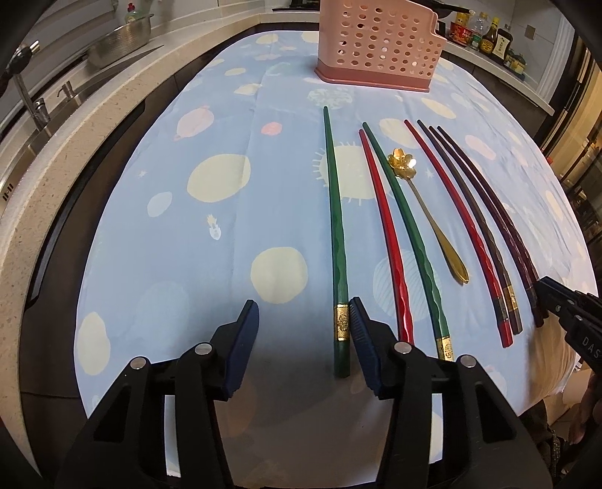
Prompt: closer one? the point at <165, 303> / the point at <234, 112>
Response: The point at <165, 303>.

Prompt: Find out if the point at <443, 292> is farther than 7 centimeters from the camera
Reply YES or NO.
Response: YES.

Prompt: Is the distance from the camera to the point at <249, 72> smaller than the distance from the camera to the point at <293, 442>? Reply YES or NO.
Response: NO.

Prompt: How far do you reckon the point at <391, 172> is from the point at <234, 112>? Report lengths in cm.
Response: 17 centimeters.

Prompt: For this image, is the camera closer to the point at <202, 301> or not, when compared with the point at <391, 172>? Reply YES or NO.
Response: YES.

